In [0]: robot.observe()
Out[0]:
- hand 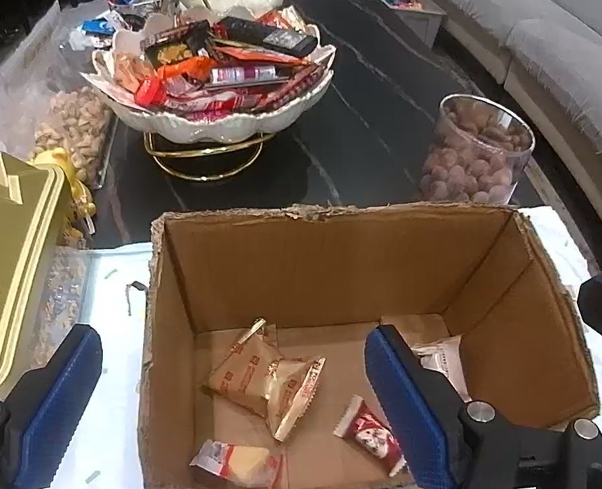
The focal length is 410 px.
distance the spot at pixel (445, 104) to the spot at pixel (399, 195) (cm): 13.6
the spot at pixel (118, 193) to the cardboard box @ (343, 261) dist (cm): 28.9
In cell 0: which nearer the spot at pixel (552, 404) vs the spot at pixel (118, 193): spot at pixel (552, 404)
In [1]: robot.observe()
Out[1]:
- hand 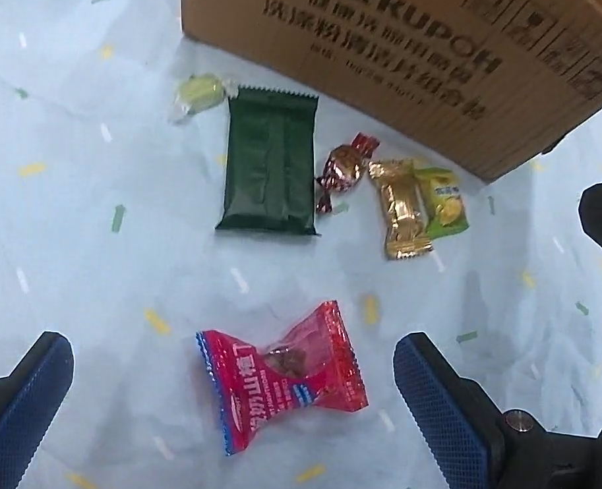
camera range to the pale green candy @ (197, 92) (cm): 21.2
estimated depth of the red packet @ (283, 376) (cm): 16.7
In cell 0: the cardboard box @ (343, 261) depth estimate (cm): 26.3
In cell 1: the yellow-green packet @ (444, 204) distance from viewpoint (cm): 22.7
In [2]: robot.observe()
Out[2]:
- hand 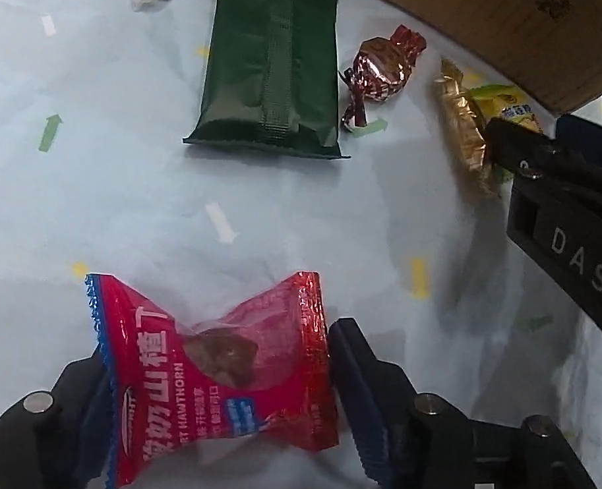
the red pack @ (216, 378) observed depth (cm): 9.4
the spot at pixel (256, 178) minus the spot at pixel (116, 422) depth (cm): 4.9
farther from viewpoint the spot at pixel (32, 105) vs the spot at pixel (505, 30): spot at pixel (505, 30)
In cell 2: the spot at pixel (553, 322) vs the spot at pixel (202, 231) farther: spot at pixel (553, 322)
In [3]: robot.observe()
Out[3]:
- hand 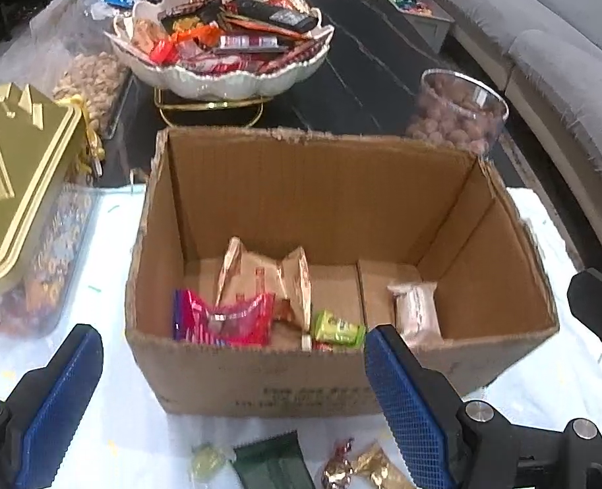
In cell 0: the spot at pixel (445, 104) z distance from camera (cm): 34.2
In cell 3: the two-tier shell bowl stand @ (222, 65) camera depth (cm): 40.7
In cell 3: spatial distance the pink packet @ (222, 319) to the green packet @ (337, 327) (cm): 9.6
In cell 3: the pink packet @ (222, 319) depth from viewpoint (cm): 28.2
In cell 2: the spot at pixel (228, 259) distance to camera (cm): 12.6
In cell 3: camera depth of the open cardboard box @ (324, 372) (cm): 19.1
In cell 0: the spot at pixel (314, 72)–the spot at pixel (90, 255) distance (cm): 29.9
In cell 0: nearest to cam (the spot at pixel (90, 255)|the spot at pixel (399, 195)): spot at pixel (90, 255)
